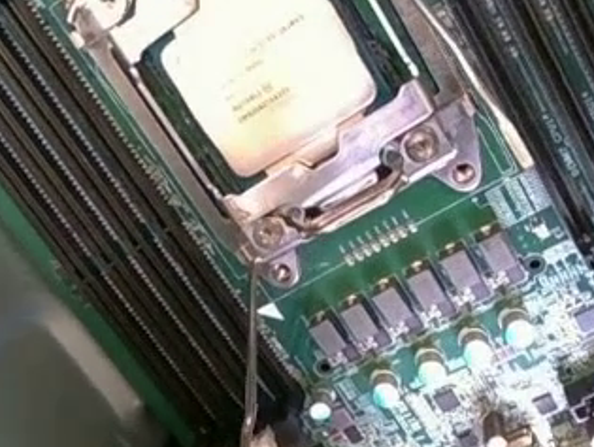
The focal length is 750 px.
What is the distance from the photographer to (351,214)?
19.3 cm

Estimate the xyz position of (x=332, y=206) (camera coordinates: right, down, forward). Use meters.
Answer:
(0.009, -0.004, 0.196)

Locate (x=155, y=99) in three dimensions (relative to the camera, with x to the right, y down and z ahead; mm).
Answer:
(-36, -32, 195)

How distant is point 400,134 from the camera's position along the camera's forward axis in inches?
7.32

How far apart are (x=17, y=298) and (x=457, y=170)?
0.128m

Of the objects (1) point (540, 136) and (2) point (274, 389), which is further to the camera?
(2) point (274, 389)

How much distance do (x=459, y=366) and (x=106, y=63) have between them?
128 millimetres

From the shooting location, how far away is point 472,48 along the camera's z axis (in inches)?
7.18

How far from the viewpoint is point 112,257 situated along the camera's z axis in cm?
21.0

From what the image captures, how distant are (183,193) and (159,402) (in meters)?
0.070

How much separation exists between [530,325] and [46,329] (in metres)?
0.138

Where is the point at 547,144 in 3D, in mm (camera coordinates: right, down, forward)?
(61, -19, 185)

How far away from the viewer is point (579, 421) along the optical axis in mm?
201

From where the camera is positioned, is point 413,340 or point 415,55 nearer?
point 415,55

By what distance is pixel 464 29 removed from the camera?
0.181 meters

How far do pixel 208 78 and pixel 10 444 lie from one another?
0.104m

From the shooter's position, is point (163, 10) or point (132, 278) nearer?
point (163, 10)

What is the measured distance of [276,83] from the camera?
18.5cm

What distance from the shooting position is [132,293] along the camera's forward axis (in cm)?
21.6

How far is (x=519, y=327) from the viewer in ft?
0.646
